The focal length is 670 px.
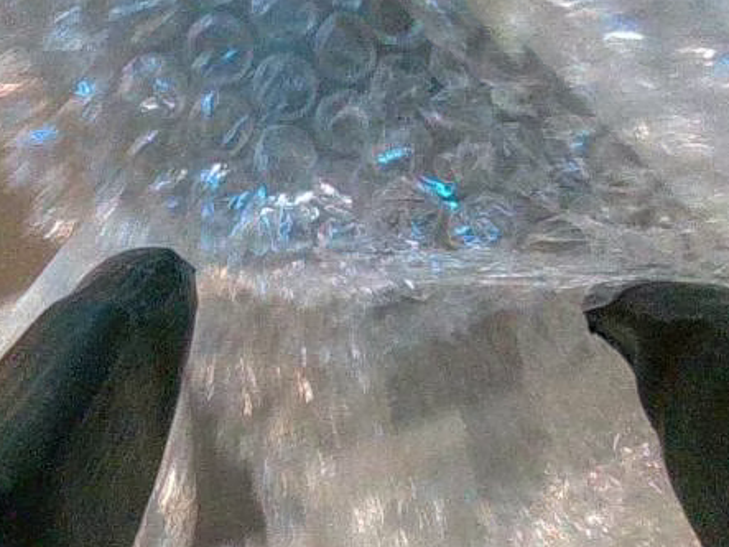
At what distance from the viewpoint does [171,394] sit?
91mm

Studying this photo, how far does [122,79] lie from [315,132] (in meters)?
0.035

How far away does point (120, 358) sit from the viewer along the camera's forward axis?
0.071 meters

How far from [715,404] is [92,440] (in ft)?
0.226

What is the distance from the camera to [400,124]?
0.123 metres

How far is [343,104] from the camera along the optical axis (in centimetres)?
12.1

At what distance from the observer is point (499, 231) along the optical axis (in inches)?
4.65

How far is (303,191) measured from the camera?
123mm

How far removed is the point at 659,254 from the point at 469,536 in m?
0.084

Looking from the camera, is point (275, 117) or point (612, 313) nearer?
point (612, 313)

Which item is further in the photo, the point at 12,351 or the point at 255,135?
the point at 255,135

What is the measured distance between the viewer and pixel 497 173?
0.122 m

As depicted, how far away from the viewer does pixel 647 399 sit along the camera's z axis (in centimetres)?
9.5

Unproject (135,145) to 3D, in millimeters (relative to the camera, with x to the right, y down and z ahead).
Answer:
(-42, -23, 119)

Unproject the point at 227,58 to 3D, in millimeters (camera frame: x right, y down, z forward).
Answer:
(-24, -38, 114)

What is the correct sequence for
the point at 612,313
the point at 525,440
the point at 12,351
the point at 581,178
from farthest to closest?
the point at 525,440 > the point at 581,178 > the point at 612,313 > the point at 12,351

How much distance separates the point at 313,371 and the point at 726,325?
8.8 cm

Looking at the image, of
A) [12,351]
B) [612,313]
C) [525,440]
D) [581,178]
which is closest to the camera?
[12,351]

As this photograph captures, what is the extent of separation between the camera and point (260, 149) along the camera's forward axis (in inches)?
4.74

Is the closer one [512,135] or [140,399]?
[140,399]

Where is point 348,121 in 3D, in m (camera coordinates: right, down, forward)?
(-0.003, -0.028, 0.121)
